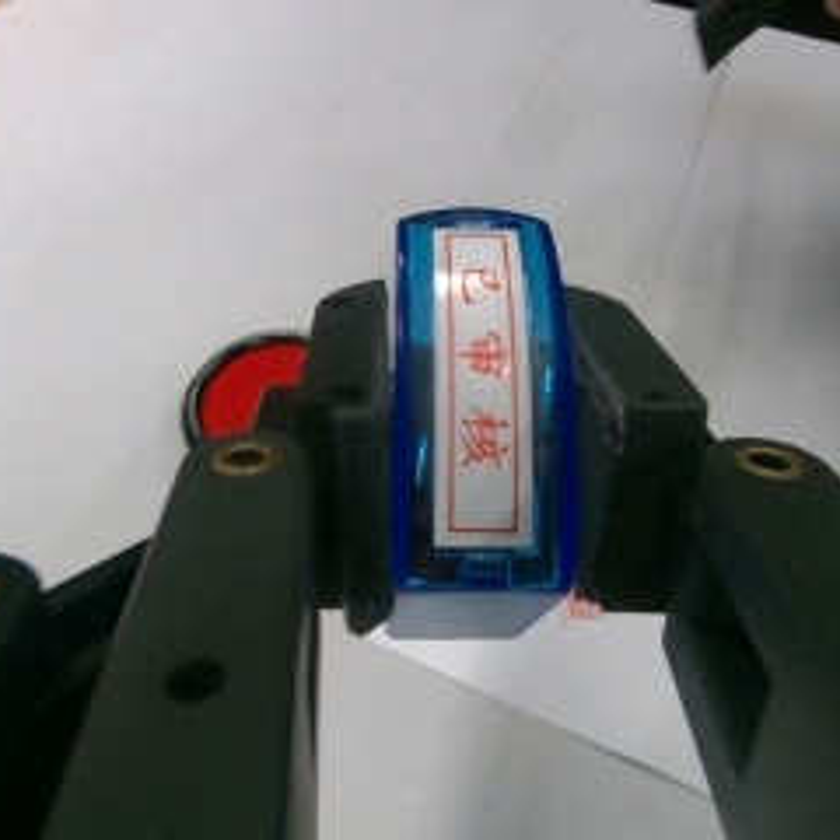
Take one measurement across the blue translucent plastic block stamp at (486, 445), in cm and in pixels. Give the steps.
True size ≈ 6.0 cm
Opposite edges: (484, 636), (489, 213)
Apparent size = √((489 − 484)² + (636 − 213)²) = 423 px
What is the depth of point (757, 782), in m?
0.066
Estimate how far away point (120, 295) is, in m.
0.303
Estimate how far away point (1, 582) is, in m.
0.063
